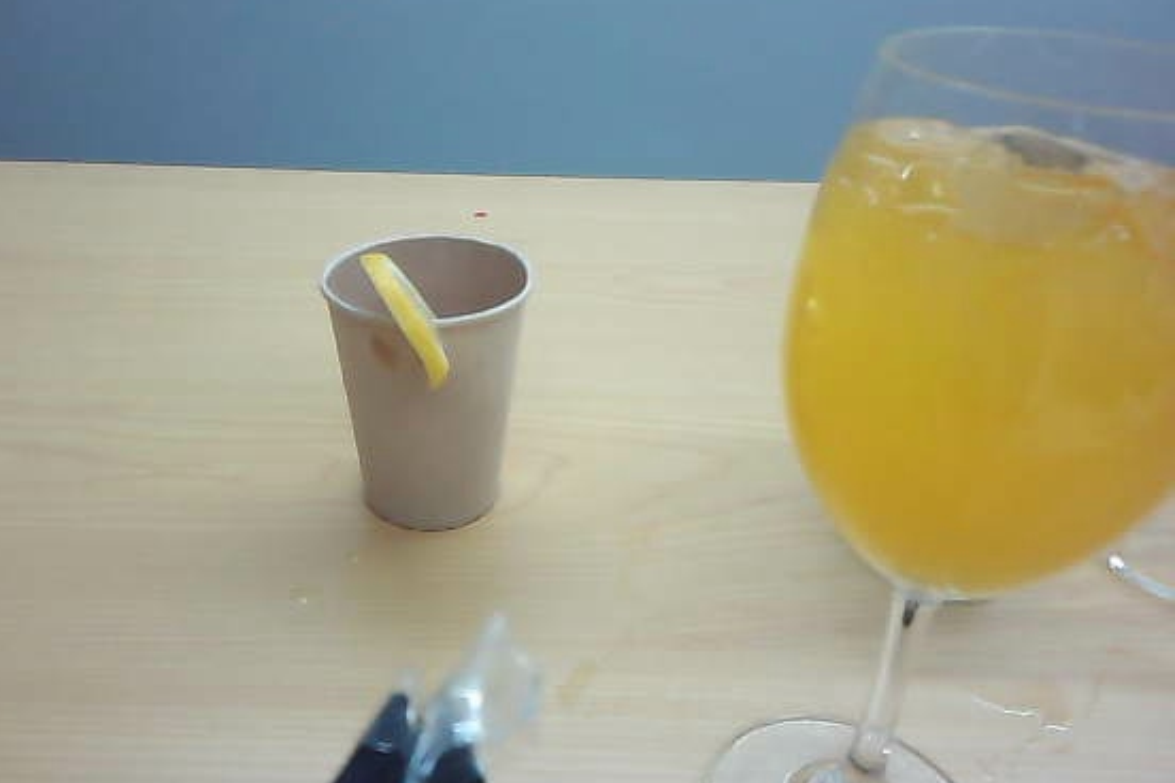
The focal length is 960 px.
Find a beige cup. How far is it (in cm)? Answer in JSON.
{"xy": [431, 441], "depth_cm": 33.5}
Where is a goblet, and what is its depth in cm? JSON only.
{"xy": [973, 367], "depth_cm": 15.4}
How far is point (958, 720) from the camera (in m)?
0.29
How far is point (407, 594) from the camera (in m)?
0.33
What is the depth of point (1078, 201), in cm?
14.5
